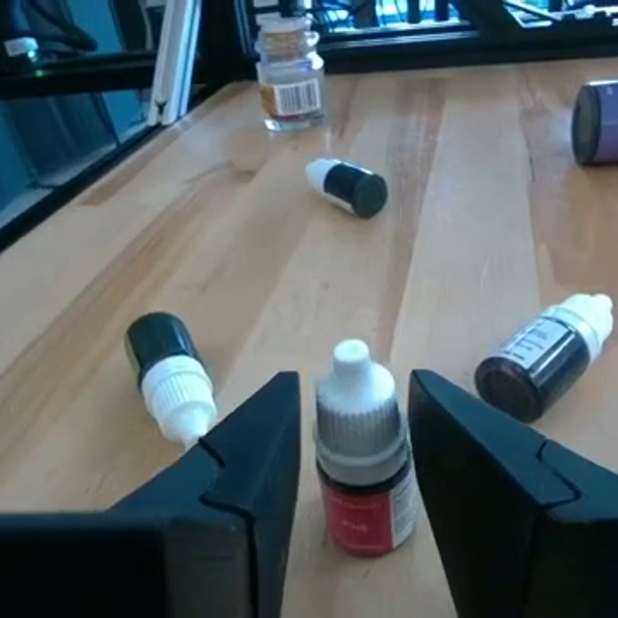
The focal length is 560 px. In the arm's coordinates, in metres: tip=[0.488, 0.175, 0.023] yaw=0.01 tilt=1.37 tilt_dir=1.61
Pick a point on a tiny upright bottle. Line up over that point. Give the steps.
Tiny upright bottle: pixel (361, 460)
Going straight down, the gripper lands at: (381, 502)
Error right in the picture ≈ -0.002 m
Error up in the picture ≈ -0.013 m (measured parallel to the ground, though from here the point appears above the landing spot)
Picture right, in the arm's axes = (cos(yaw), sin(yaw)) = (cos(0.01), sin(0.01)) = (1.000, 0.010)
Picture up, in the arm's axes = (-sin(yaw), cos(yaw)) = (-0.010, 1.000)
Move = error right · picture right + error up · picture up = -0.002 · (1.000, 0.010) + (-0.013) · (-0.010, 1.000) = (-0.002, -0.013) m
Target = tip + move = (0.488, 0.175) + (-0.002, -0.013) = (0.486, 0.162) m
Distance to move = √((-0.002)² + (-0.013)²) = 0.013 m
Lined up before moving (within 0.02 m)? 0.013 < 0.02, so yes
